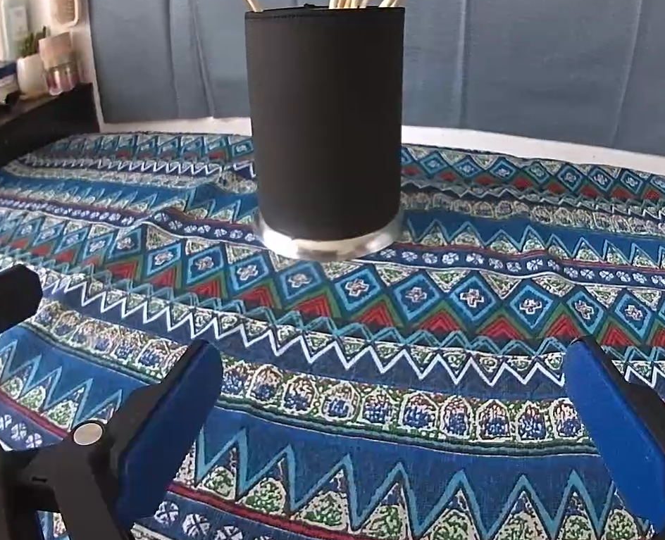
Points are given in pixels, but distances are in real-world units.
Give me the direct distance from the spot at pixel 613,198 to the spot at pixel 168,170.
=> 46.7 centimeters
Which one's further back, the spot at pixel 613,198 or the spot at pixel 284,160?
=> The spot at pixel 613,198
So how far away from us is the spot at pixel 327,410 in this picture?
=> 19.9 centimeters
